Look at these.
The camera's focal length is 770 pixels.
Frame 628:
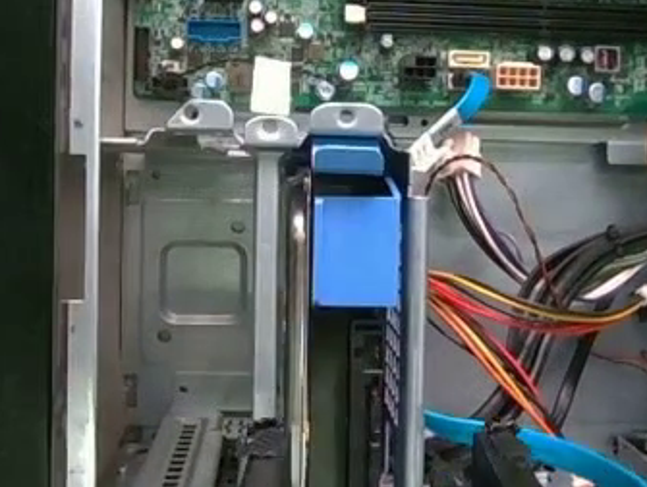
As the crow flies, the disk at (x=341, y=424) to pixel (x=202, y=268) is 6.3 in.
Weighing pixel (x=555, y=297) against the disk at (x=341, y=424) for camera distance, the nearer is the disk at (x=341, y=424).
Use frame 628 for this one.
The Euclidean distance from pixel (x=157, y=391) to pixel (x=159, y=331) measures 1.0 in.
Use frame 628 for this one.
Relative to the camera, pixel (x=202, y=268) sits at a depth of 13.3 in.
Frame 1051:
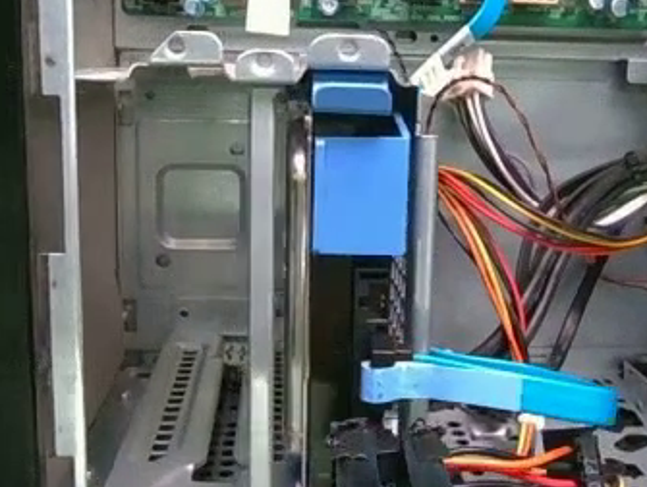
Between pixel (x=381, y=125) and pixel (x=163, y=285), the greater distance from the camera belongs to pixel (x=163, y=285).
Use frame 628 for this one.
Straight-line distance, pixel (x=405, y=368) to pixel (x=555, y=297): 4.5 in.
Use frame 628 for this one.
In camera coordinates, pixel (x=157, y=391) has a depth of 13.4 in.
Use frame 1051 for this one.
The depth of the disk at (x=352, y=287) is 7.0 in.
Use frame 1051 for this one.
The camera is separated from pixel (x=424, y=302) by 7.2 in.
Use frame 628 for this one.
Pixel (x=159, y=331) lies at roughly 13.3 in from the camera.
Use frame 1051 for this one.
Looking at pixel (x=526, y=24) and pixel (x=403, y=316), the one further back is pixel (x=526, y=24).
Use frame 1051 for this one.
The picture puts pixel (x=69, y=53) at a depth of 5.8 in.
